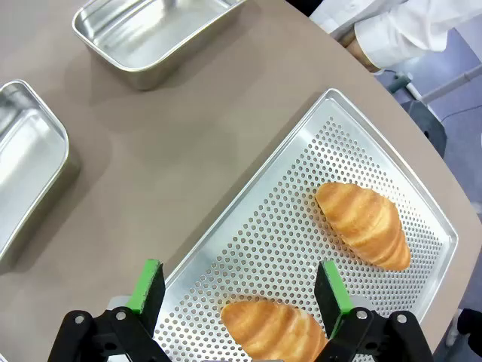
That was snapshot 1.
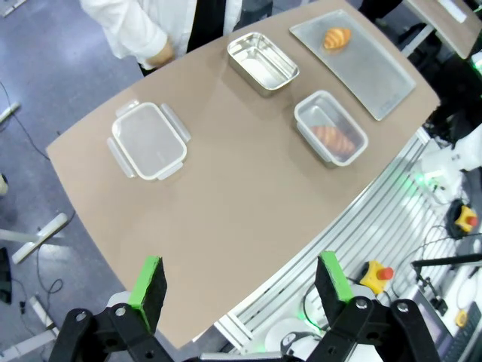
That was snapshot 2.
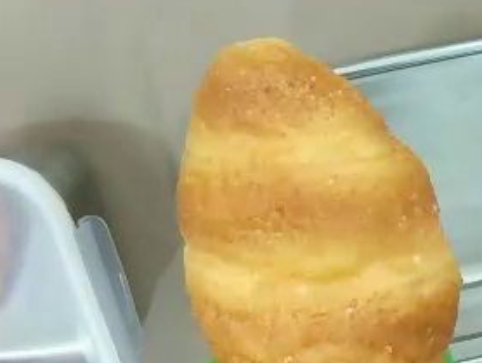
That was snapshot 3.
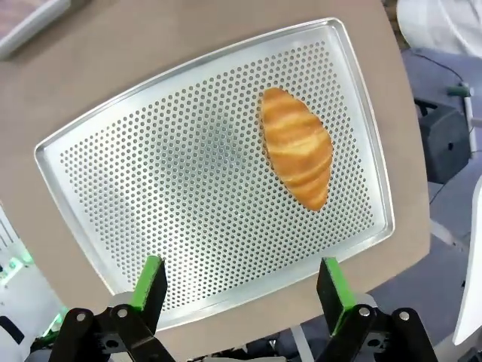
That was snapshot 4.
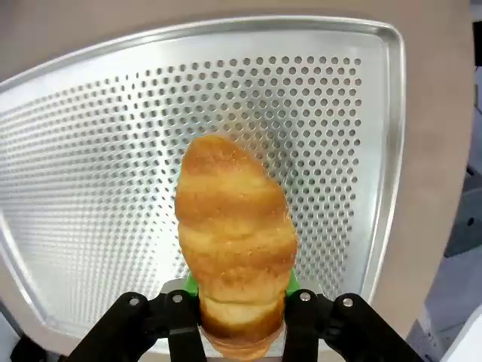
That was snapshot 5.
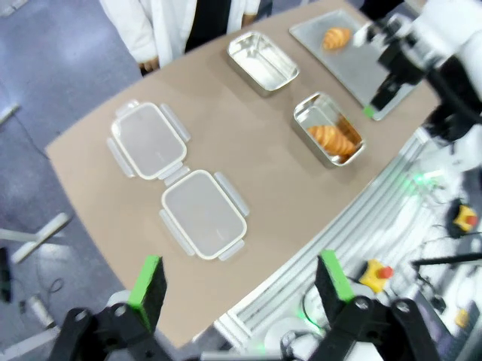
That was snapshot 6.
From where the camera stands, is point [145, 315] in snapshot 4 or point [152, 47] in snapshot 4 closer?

point [145, 315] in snapshot 4

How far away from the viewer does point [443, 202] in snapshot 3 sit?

26.8 centimetres

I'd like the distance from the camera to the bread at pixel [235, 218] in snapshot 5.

9.9 centimetres

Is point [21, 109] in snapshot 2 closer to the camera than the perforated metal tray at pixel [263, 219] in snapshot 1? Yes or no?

no

